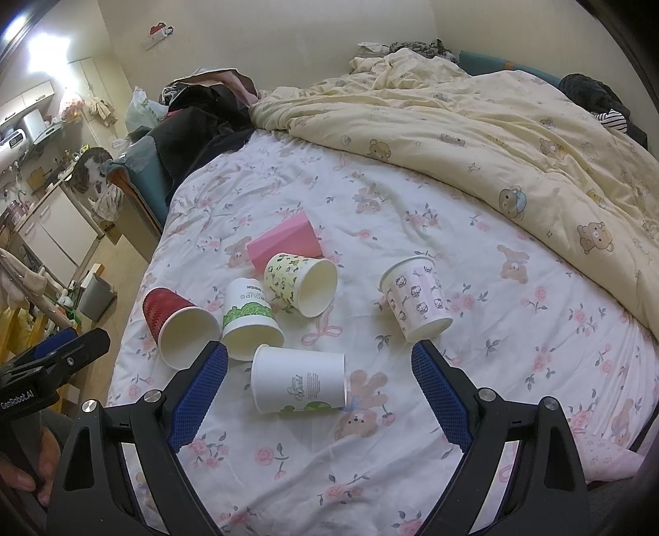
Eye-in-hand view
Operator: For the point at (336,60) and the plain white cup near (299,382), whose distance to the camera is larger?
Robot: the point at (336,60)
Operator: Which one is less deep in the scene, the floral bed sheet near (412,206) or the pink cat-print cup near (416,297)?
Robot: the pink cat-print cup
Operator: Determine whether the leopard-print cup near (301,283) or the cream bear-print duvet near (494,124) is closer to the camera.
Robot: the leopard-print cup
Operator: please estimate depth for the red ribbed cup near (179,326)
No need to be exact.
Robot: 27 centimetres
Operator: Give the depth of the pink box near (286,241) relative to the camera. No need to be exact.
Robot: 34 centimetres
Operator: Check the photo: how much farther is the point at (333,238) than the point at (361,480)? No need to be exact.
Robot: 23 centimetres
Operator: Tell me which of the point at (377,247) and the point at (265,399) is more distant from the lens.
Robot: the point at (377,247)
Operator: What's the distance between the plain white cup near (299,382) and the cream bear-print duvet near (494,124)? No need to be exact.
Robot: 67 centimetres
